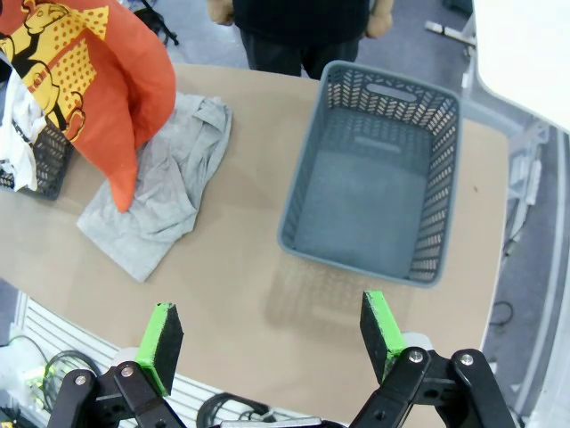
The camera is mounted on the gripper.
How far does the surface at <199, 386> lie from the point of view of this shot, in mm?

About 641 millimetres.

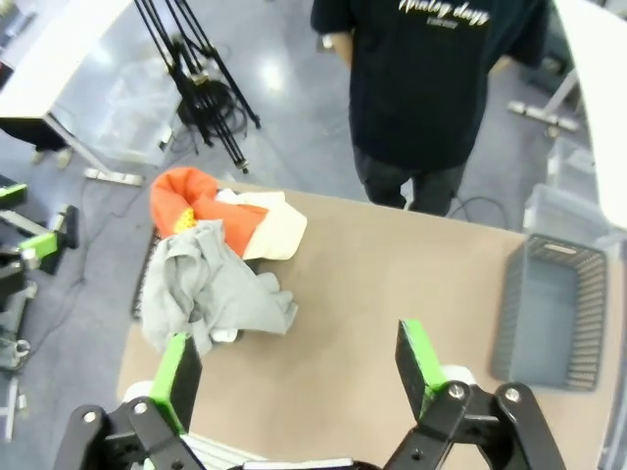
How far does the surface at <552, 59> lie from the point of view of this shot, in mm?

About 1694 millimetres.

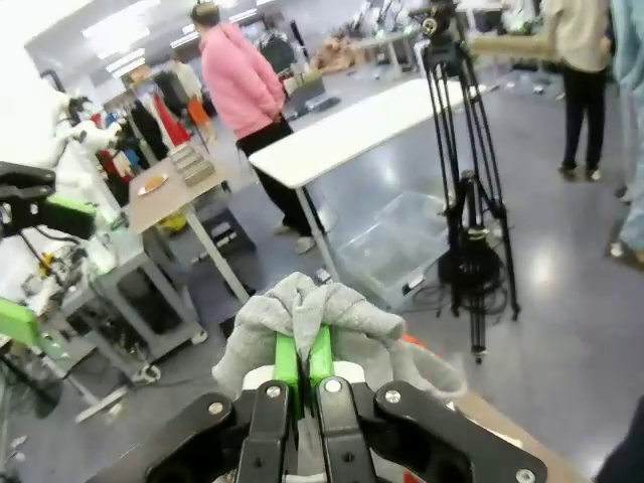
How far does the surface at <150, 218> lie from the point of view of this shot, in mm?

About 1715 millimetres.

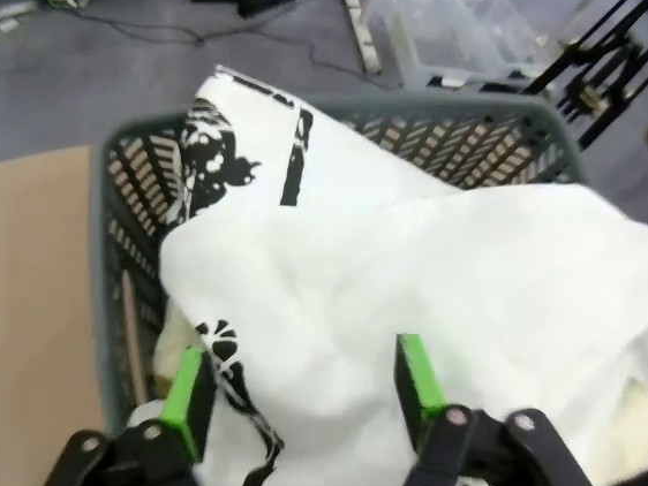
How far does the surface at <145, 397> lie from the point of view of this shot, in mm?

About 197 millimetres.

